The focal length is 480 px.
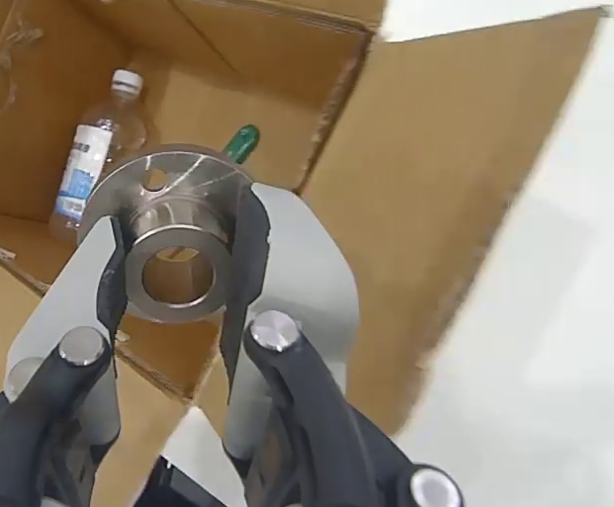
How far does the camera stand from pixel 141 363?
0.291 meters

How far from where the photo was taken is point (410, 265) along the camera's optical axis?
19.2 centimetres

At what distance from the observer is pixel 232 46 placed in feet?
1.180

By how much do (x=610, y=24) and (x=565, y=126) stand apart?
0.081 meters

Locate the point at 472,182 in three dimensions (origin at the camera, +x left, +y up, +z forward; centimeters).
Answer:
(-5.6, 2.5, 18.3)

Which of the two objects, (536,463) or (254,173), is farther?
(254,173)

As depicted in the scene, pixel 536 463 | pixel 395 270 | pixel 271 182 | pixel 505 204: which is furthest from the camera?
pixel 271 182

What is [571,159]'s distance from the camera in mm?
382

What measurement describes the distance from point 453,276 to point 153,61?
426 mm

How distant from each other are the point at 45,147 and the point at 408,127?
1.248 ft

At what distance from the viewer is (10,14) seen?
1.127 ft

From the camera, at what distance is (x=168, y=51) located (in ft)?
1.455

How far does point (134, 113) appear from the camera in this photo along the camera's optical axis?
450mm

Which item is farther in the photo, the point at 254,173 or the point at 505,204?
the point at 254,173

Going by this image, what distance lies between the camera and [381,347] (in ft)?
0.627

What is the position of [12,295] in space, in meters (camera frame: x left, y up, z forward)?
(0.214, -0.033, 0.308)

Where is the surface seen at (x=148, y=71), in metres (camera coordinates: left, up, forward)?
(0.169, 0.196, 0.479)

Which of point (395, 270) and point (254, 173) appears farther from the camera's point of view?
point (254, 173)

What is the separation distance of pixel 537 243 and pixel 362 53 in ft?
0.672

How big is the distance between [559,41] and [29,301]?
1.078 ft

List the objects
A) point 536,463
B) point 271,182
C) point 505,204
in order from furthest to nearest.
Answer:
point 271,182 → point 536,463 → point 505,204

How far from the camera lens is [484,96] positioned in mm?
191

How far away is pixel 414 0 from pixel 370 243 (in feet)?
0.967
